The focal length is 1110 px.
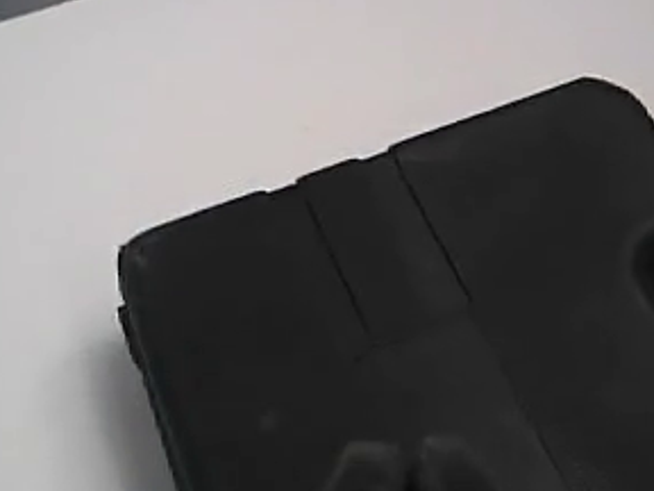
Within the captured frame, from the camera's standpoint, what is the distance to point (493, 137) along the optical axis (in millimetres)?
417

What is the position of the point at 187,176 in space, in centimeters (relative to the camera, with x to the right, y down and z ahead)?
(-6.0, -3.0, 49.1)

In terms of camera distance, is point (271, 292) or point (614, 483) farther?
point (271, 292)

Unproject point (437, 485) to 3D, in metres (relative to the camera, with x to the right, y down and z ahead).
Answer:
(0.010, 0.022, 0.103)

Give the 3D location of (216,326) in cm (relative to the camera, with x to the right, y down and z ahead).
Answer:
(-3.7, 2.7, 38.0)

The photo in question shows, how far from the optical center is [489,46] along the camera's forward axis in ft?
1.695

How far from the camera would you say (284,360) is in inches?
14.56

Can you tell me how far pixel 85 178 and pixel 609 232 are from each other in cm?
23.2

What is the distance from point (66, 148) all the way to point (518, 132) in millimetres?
208

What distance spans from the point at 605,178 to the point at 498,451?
4.65 inches

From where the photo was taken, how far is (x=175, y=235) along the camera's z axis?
0.404 meters

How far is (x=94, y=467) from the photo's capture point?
0.419 m

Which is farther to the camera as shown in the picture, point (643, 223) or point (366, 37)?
point (366, 37)

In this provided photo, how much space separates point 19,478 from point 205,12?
242 millimetres

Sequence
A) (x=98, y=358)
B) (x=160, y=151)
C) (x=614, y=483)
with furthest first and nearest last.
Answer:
(x=160, y=151), (x=98, y=358), (x=614, y=483)

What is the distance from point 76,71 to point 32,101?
24 mm

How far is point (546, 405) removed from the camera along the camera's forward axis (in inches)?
13.86

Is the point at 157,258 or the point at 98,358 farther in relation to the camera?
the point at 98,358

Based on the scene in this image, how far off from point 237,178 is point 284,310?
121 millimetres

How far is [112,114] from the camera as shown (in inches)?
20.31

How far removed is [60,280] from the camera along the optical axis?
467 millimetres

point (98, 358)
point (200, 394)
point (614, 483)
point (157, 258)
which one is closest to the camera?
point (614, 483)

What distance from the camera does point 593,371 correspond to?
358mm
